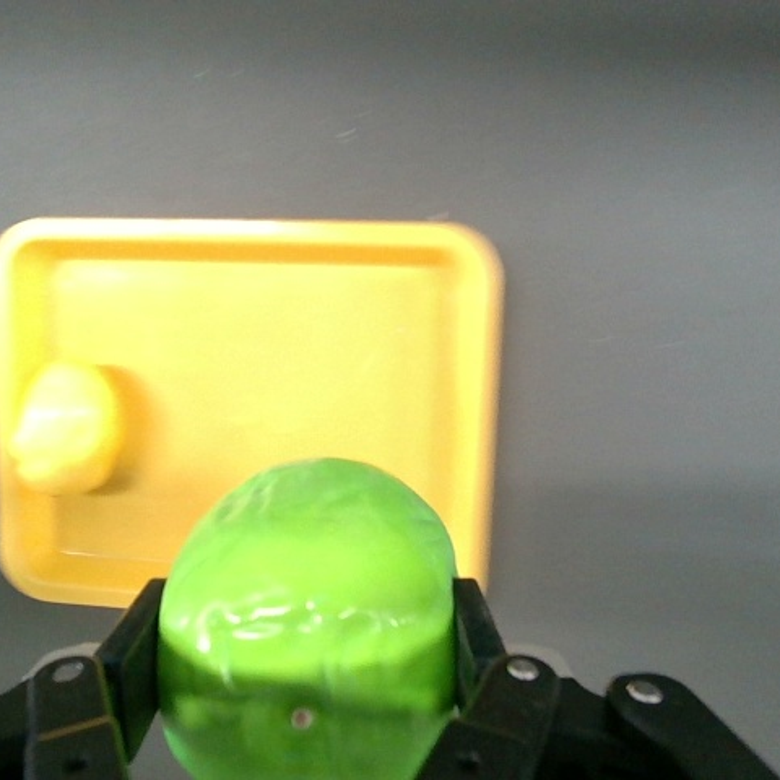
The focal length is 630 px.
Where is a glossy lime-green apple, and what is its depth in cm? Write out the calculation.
Pixel: (309, 637)
Edges: (161, 619), (452, 619)
Span in the image = 452 - 161 = 291 px
True span ~ 6.3 cm
Distance = focal length * true span / span in the image = 630 * 6.3 / 291 = 13.6 cm
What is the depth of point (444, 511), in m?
0.422
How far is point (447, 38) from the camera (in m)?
0.397
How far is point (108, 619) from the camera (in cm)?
46.3
